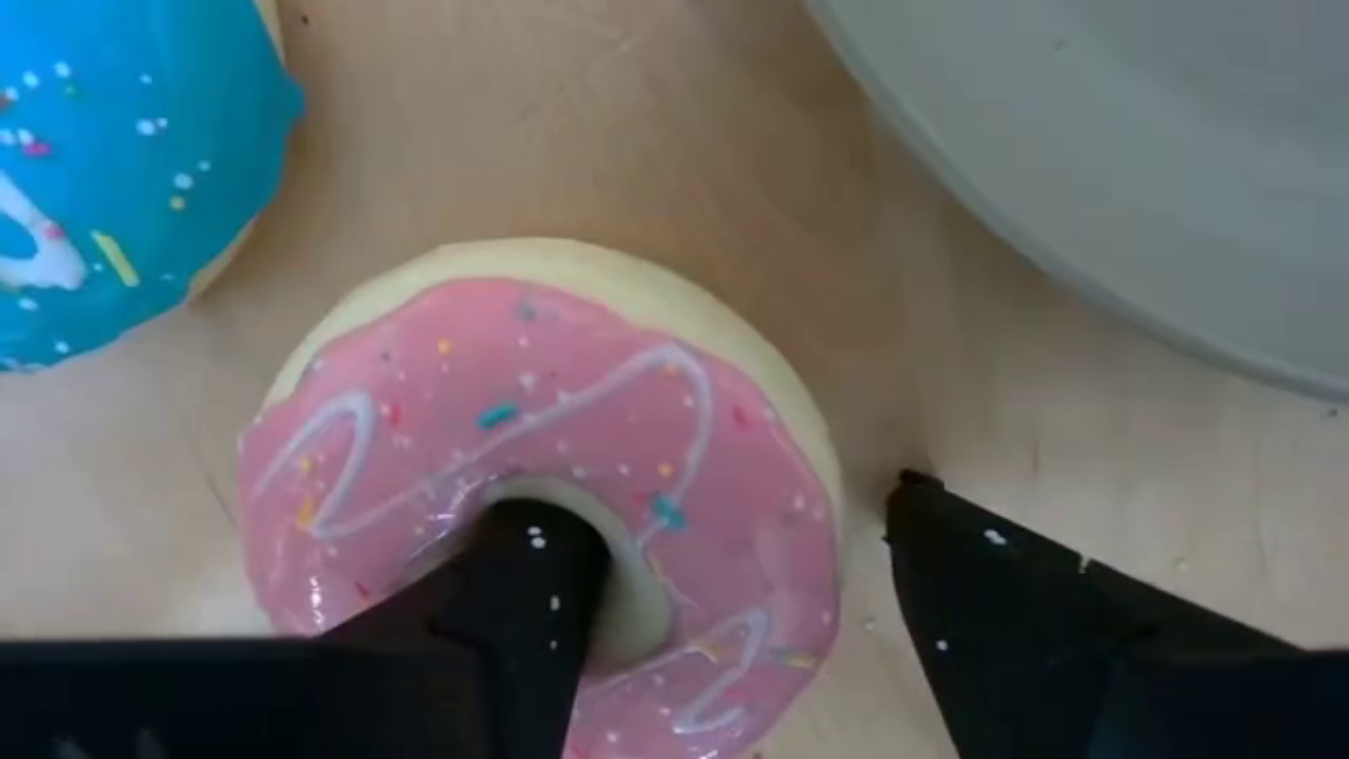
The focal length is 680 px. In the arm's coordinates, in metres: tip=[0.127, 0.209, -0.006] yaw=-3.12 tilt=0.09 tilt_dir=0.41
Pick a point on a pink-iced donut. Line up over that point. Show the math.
Pink-iced donut: at (551, 456)
Where the gripper would land: (742, 497)
Error right in the picture: about -0.023 m
Error up in the picture: about 0.019 m
Picture right, in the arm's axes = (cos(yaw), sin(yaw)) = (cos(-3.12), sin(-3.12)) = (-1.000, -0.022)
Picture up, in the arm's axes = (-sin(yaw), cos(yaw)) = (0.022, -1.000)
Move = error right * picture right + error up * picture up = -0.023 * (-1.000, -0.022) + 0.019 * (0.022, -1.000) = (0.023, -0.018) m
Target = tip + move = (0.127, 0.209) + (0.023, -0.018) = (0.150, 0.191) m
Length of the move = sqrt(0.023^2 + (-0.018)^2) = 0.029 m
Lined up to begin with (within 0.02 m)? 0.029 >= 0.02, so no
